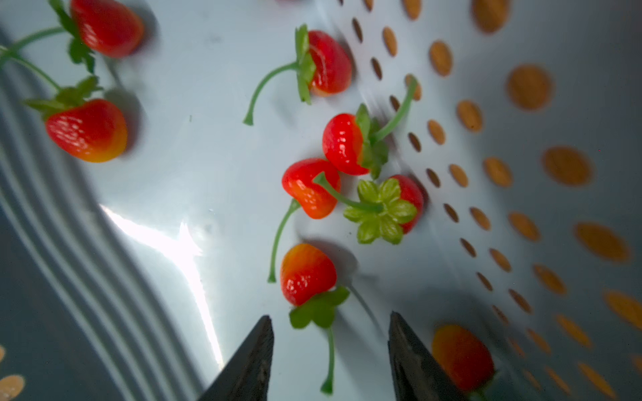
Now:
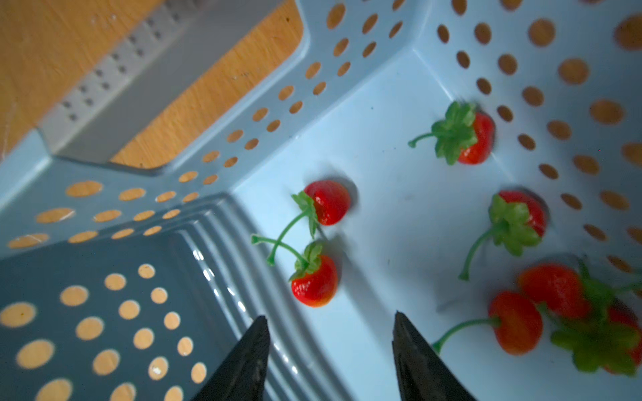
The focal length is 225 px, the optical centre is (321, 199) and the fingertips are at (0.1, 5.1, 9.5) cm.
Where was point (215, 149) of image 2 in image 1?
out of view
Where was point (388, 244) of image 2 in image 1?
[191, 96]
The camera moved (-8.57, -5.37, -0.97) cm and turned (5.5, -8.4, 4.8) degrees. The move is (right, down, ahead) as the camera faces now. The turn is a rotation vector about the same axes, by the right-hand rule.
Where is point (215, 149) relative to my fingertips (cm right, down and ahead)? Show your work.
Match in image 1: out of view, so can't triangulate
Estimated depth ≈ 9.9 cm
Right of the camera ≈ -4.7 cm
Down from the camera ≈ -2.0 cm
Offset = (right, down, depth) − fingertips = (-4.7, -2.0, 9.9) − (0.1, 5.1, 9.5) = (-4.8, -7.1, 0.4) cm
Between the fingers? no
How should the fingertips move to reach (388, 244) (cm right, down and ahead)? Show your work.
Match in image 1: (191, 96)
Lens distortion: small
With the camera's turn undone = (191, 96) rotated by (-5.5, 8.4, -4.8) degrees = (229, 136)
Disparity in x = 229 − 388 = -159 px
Pixels from centre = 229 − 321 = -92 px
Depth = (focal length × move right − pixels from centre × move ahead) ÷ disparity = (225 × (-8.57) − (-92) × (-0.97)) ÷ (-159) = (-1928.25 − 89.24) ÷ (-159) = -2017.49 ÷ (-159) = 12.7 cm
Right of the camera ≈ 3.7 cm
Down from the camera ≈ 2.3 cm
Offset = (right, down, depth) − fingertips = (3.7, 2.3, 12.7) − (0.1, 5.1, 9.5) = (3.6, -2.8, 3.2) cm
Between the fingers? no
